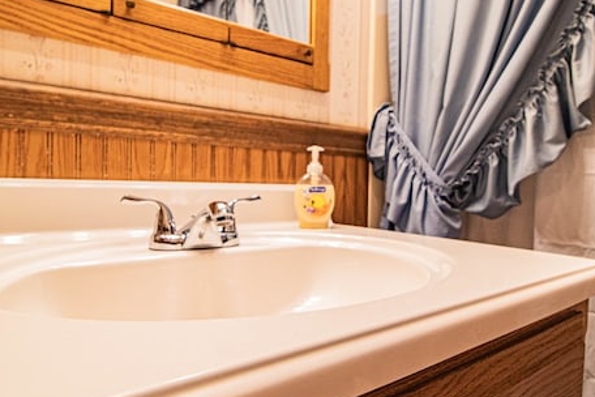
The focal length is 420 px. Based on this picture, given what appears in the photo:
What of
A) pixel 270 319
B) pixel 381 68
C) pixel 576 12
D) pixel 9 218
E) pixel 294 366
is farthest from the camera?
pixel 381 68

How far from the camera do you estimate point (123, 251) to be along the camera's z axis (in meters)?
0.57

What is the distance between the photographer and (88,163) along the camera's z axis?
668 mm

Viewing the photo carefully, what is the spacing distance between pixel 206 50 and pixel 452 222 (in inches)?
25.5

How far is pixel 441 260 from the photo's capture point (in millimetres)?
570

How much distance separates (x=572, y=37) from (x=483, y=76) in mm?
157

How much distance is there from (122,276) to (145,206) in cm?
20

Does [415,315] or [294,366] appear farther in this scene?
[415,315]

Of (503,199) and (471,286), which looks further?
(503,199)

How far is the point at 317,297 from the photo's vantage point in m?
0.69

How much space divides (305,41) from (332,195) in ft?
1.25

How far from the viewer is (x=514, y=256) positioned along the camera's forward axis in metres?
0.57

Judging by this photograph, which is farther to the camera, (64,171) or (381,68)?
(381,68)

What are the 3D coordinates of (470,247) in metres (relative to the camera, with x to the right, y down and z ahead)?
(0.26, 0.07, 0.66)

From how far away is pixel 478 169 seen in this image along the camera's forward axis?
3.02ft

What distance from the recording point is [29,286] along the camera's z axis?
1.35 ft

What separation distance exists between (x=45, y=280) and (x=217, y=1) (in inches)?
25.7

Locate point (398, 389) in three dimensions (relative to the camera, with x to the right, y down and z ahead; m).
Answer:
(0.07, 0.14, 0.30)

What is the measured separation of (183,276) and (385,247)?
1.04ft

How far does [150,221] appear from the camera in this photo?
70 centimetres

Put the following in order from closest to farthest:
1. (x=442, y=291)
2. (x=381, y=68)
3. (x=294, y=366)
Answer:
(x=294, y=366)
(x=442, y=291)
(x=381, y=68)

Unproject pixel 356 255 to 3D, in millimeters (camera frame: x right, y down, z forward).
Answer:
(94, 92, 688)

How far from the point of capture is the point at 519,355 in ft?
1.39
